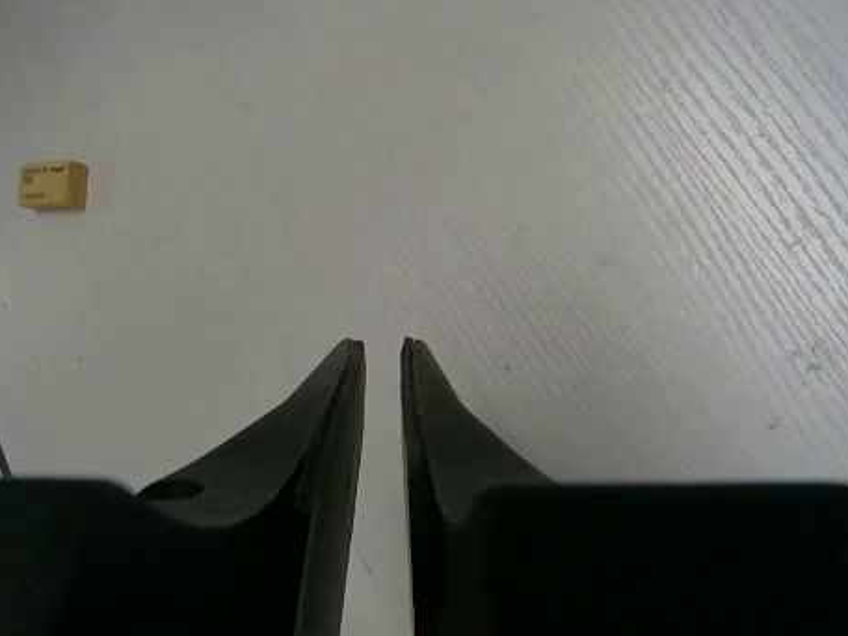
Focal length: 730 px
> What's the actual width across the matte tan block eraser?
0.023 m
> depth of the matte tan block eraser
0.352 m
